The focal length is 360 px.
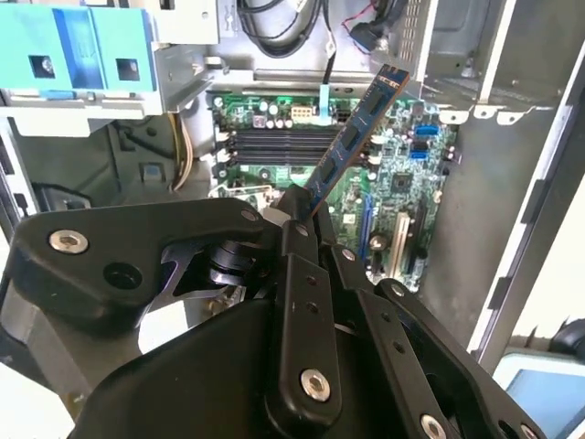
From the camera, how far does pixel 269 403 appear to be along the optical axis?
0.06 metres

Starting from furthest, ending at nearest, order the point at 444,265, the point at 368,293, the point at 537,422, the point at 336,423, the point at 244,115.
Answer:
the point at 537,422 → the point at 444,265 → the point at 244,115 → the point at 368,293 → the point at 336,423

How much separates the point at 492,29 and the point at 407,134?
4.44 inches

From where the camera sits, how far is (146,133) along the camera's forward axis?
1.191 feet

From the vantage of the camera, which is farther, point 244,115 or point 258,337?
point 244,115

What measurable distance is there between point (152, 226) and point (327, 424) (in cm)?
5.7

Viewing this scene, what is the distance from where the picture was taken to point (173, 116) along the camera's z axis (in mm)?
350

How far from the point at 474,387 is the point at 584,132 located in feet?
0.65

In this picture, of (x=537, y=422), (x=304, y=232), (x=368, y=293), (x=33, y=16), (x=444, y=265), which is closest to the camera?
(x=368, y=293)

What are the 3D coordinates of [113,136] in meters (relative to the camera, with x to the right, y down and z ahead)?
(-0.180, -0.083, 0.363)

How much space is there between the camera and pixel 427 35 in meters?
0.20

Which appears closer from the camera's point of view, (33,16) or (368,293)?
(368,293)

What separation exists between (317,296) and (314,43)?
0.30m

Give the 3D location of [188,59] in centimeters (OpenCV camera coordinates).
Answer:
(-7.4, -11.5, 25.9)

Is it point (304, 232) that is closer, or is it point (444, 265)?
point (304, 232)

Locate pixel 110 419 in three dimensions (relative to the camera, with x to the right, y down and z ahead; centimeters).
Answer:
(-2.6, 2.8, 5.0)

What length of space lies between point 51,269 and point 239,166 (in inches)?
12.53

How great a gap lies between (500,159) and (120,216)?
0.30m

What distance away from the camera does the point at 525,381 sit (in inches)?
20.82

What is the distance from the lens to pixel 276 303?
8.5 cm

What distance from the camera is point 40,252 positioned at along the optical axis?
0.06 metres

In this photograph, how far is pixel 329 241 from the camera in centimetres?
13.4

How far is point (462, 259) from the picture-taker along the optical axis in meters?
0.36
